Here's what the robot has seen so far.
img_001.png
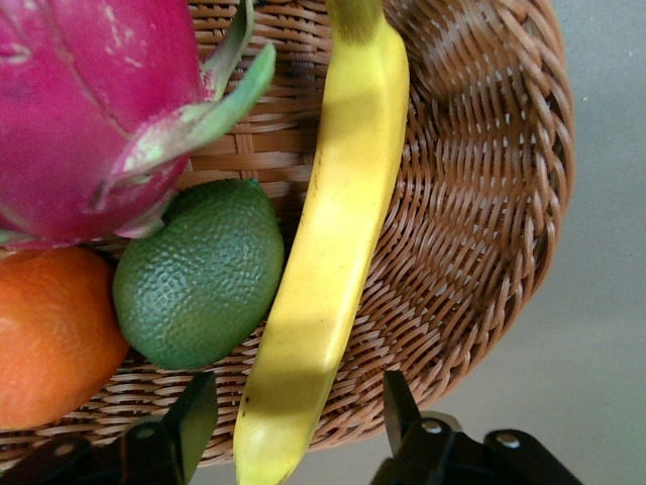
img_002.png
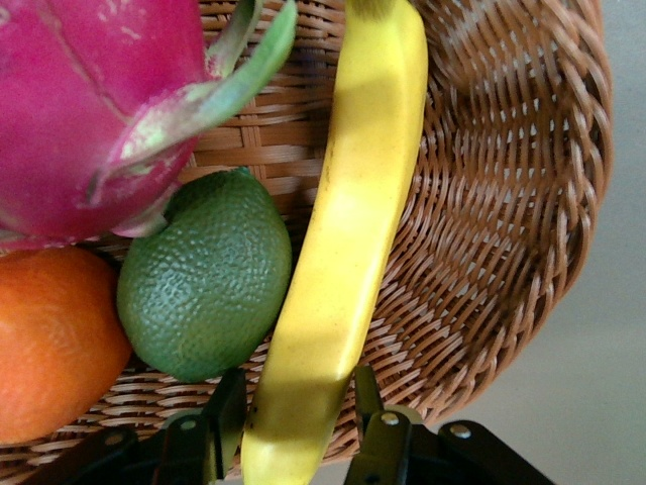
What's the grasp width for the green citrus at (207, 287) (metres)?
About 0.075 m.
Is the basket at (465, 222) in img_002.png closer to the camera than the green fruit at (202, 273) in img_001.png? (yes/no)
No.
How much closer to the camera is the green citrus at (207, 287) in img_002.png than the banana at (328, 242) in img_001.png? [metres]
0.022 m.
